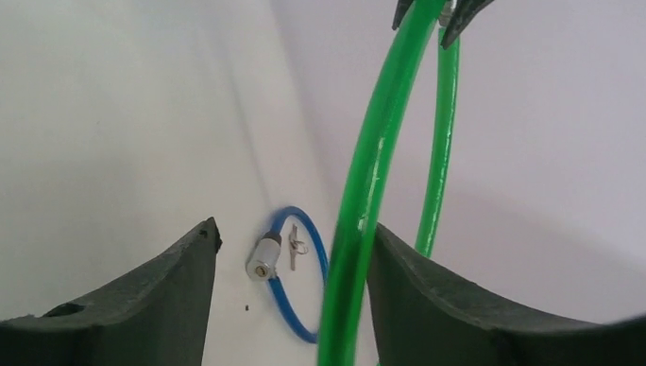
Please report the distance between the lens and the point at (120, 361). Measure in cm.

5.9 centimeters.

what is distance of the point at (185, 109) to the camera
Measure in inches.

13.9 inches.

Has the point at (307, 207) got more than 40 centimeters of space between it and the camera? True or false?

True.

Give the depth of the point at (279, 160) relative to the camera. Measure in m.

0.556 meters.

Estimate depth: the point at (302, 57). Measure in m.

0.717 meters.

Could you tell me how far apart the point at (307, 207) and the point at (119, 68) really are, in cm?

38.4 centimeters.

